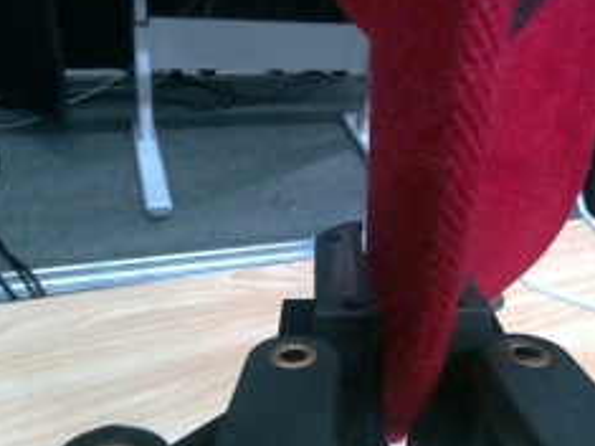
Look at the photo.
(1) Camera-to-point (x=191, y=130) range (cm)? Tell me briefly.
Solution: Approximately 184.1 cm.
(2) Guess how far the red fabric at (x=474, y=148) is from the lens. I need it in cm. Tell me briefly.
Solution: I'd estimate 6.4 cm.
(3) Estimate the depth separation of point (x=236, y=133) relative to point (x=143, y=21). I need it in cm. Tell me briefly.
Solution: Around 38.2 cm deeper.
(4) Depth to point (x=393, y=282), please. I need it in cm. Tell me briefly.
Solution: I'd estimate 7.9 cm.
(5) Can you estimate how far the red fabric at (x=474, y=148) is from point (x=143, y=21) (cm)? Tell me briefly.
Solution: My estimate is 157.5 cm.
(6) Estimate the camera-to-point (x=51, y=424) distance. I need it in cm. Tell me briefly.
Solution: Its depth is about 38.0 cm.
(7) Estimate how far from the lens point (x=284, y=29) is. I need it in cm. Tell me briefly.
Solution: Maybe 164.3 cm.
